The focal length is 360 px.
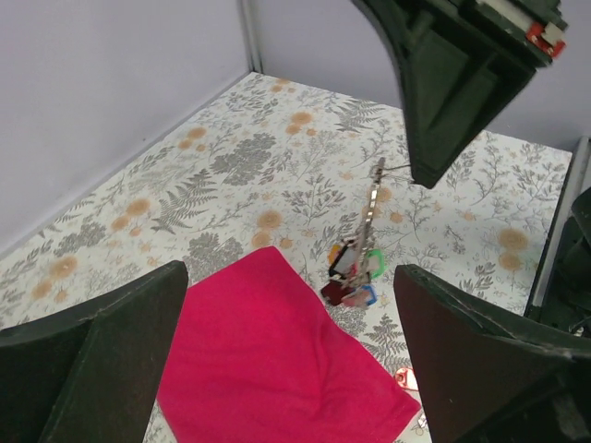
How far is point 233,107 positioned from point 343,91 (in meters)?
0.258

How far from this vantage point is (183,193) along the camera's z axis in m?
0.631

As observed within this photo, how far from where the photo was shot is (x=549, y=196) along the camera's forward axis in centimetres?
54.8

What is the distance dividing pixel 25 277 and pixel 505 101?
2.144 ft

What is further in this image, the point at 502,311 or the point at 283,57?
the point at 283,57

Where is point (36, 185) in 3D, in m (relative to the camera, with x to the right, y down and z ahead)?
(-0.448, -0.070, 0.609)

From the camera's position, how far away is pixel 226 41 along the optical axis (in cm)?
83.6

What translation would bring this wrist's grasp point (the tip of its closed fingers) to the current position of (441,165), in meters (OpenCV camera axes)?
(0.088, -0.054, 0.061)

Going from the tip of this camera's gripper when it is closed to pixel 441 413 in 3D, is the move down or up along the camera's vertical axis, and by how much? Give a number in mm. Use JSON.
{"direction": "down", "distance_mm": 37}

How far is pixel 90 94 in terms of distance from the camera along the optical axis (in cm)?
62.5

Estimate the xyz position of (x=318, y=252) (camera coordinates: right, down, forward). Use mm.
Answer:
(29, 38, 522)

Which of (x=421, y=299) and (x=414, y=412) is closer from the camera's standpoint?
(x=421, y=299)

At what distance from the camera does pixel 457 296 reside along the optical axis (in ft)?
0.340

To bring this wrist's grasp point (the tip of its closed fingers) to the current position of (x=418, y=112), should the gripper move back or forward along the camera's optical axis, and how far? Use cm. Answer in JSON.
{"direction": "forward", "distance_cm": 5.0}

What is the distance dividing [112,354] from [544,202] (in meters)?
0.622

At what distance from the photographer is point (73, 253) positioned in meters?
0.566

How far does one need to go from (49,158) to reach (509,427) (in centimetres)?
73.1

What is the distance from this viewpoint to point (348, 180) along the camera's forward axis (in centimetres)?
61.2

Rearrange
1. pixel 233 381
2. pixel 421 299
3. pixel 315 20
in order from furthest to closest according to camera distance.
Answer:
pixel 315 20 → pixel 233 381 → pixel 421 299

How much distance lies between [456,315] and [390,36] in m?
0.154

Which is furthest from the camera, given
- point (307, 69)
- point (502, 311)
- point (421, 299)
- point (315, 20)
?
point (307, 69)

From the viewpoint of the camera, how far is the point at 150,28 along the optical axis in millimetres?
669

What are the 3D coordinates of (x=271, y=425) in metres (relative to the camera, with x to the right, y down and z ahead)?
(-0.027, 0.203, 0.363)

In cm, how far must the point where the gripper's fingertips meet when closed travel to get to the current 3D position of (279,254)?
36.0

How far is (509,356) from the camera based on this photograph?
0.237 ft

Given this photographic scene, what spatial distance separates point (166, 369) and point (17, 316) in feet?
0.853

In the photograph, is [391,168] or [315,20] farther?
[315,20]
